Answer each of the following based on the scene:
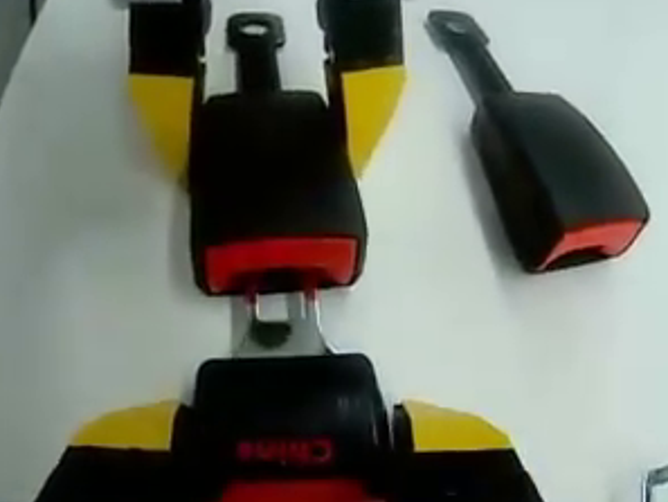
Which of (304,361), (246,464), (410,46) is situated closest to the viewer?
(246,464)

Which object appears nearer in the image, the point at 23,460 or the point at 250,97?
the point at 23,460

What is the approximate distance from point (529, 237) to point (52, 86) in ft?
0.725

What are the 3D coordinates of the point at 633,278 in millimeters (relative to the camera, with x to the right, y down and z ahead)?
(131, 14, 179)

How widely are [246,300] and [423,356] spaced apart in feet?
0.198

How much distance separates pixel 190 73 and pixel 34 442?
125mm

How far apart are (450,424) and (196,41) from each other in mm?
122

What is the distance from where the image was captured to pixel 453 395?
146mm

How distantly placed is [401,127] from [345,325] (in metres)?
0.095

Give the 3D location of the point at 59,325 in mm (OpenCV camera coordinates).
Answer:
(-90, 27, 139)

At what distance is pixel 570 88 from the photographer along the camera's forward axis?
0.768 feet

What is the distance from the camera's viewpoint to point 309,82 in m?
0.205

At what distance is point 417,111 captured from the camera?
209mm

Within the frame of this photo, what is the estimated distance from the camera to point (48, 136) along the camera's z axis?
7.00 inches

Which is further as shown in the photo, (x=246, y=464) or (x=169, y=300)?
(x=169, y=300)

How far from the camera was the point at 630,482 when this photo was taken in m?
0.134

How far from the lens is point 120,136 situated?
0.183m

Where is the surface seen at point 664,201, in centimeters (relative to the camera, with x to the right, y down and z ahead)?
(17.5, -2.1, 20.6)

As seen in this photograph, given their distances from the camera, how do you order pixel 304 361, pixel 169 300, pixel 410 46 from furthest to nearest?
pixel 410 46 → pixel 169 300 → pixel 304 361

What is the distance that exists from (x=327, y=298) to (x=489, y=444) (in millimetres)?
80

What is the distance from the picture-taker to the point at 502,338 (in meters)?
0.158

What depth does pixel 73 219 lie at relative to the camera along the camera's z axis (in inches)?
6.29

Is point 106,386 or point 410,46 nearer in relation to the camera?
point 106,386
